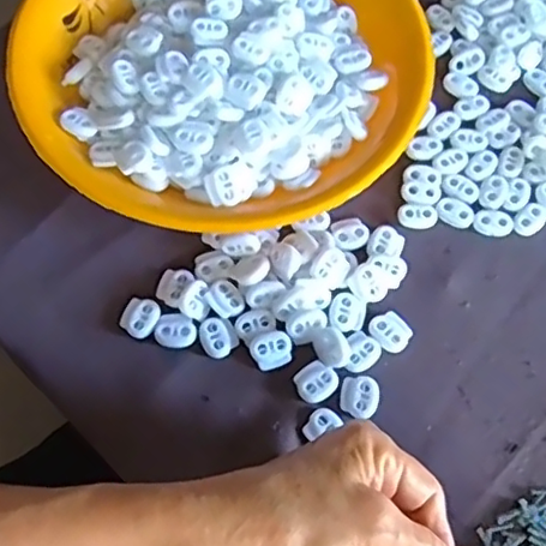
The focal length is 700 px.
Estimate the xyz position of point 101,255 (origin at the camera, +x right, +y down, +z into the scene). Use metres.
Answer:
(-0.097, -0.010, 0.392)

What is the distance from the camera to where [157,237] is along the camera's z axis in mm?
394

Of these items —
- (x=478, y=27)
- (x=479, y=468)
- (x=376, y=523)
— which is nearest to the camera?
(x=376, y=523)

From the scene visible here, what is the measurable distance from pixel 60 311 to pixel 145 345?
0.052 metres

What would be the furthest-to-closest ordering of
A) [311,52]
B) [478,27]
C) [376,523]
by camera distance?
[478,27], [311,52], [376,523]

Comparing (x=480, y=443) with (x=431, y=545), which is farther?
(x=480, y=443)

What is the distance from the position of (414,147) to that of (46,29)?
0.236 meters

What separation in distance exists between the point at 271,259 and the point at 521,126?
181 mm

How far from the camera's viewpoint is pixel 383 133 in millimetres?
407

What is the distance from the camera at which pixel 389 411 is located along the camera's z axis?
0.362 m

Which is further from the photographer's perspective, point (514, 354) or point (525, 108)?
point (525, 108)

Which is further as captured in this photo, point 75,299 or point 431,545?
point 75,299

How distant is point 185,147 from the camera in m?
0.384

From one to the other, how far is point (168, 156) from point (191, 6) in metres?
0.115

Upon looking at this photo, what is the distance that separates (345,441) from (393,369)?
8.4cm

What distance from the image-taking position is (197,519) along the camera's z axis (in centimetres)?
26.8

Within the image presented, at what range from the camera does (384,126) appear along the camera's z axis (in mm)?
410

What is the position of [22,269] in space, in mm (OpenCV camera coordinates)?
(-141, -2, 386)

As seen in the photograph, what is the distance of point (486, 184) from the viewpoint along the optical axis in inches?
16.59

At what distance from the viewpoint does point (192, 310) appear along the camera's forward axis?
1.230 ft

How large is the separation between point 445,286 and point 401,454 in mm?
123

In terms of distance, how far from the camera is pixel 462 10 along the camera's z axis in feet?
1.549

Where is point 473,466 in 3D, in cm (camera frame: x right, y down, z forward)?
(10.2, 9.8, 35.6)
